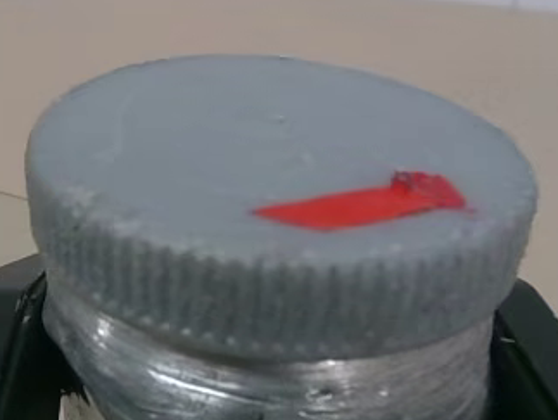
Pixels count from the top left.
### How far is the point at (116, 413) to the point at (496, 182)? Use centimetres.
about 4.1 centimetres

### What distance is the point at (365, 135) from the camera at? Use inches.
about 2.9 inches

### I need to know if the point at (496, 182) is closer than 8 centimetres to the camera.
yes

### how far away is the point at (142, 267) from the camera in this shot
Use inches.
about 2.1 inches

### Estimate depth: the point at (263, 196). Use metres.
about 0.060 metres

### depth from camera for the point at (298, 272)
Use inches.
about 2.1 inches

